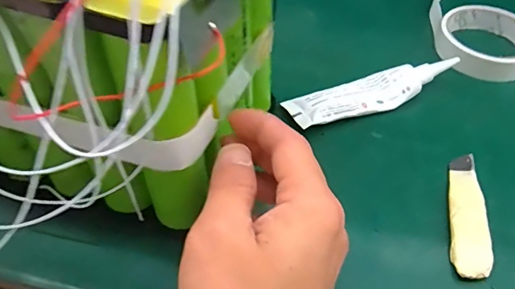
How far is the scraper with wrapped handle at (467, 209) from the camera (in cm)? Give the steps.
Opposite edges: (458, 157), (475, 280)
True size ~ 8.0 cm
Size in pixels = sqrt((475 - 458)**2 + (280 - 157)**2) = 124 px
Focal length ~ 450 px
Distance = focal length * true size / size in pixels = 450 * 8.0 / 124 = 29.0 cm
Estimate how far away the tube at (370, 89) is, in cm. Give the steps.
Opposite edges: (289, 114), (459, 61)
True size ~ 13.9 cm
Size in pixels = sqrt((459 - 289)**2 + (114 - 61)**2) = 178 px
Distance = focal length * true size / size in pixels = 450 * 13.9 / 178 = 35.1 cm
